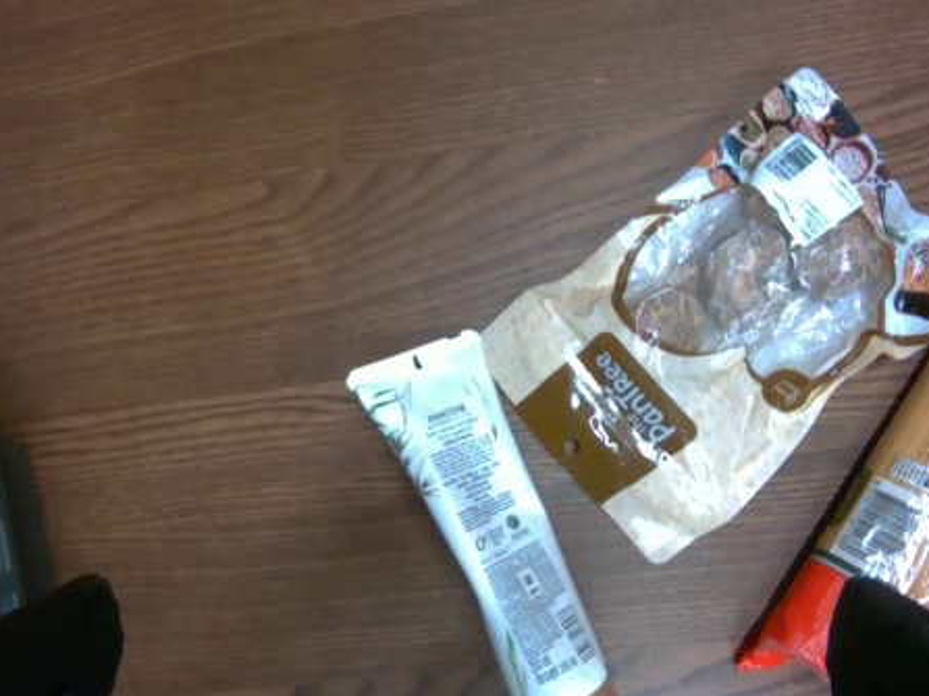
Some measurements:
Turned upside down by a half turn, would the image show the packet at pixel (672, 360) in its right half? Format: JSON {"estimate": "no"}
A person facing the same way as the camera: which side of the tube at pixel (427, 393) is the packet at pixel (672, 360) on for them, right or left? Format: JSON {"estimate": "right"}
